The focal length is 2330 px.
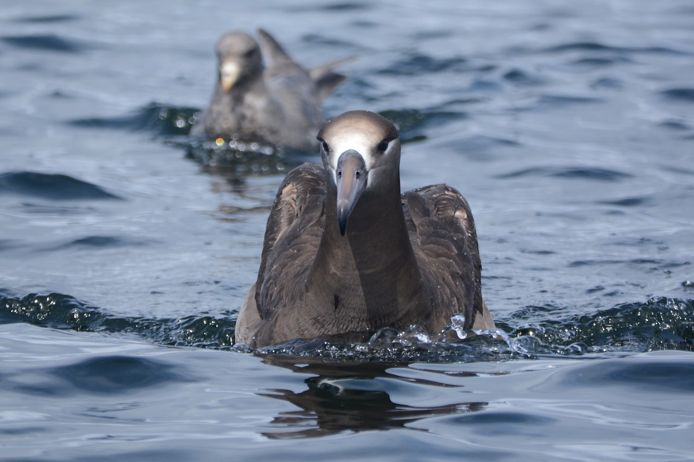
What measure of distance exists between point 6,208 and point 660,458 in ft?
38.9

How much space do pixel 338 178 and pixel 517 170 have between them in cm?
1303

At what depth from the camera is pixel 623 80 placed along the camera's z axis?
106 ft

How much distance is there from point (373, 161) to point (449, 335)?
186 centimetres

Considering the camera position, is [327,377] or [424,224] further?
[424,224]

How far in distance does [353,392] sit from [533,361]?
6.82 feet

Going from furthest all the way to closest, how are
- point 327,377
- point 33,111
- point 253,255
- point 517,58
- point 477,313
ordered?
point 517,58 → point 33,111 → point 253,255 → point 477,313 → point 327,377

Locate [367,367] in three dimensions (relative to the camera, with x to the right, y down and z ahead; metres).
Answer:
(0.12, 0.77, 13.08)

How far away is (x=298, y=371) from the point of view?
12984mm

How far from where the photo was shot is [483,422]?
11.5 m

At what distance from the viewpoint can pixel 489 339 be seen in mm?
14523

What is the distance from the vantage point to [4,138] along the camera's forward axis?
26234mm

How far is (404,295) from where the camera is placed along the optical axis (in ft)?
44.2

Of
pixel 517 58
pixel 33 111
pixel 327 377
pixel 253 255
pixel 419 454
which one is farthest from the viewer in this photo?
pixel 517 58

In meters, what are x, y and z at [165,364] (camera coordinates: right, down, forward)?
(-1.05, 0.78, 13.50)

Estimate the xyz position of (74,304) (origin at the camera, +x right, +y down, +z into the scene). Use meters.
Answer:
(-1.93, 0.52, 16.44)

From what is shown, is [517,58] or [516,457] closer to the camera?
[516,457]

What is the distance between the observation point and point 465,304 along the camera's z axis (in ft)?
48.1

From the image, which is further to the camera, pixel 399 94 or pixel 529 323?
pixel 399 94

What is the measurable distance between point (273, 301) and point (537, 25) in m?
24.9

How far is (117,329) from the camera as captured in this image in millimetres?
15734

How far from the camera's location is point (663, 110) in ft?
96.2

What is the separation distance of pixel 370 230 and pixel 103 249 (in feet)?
22.4
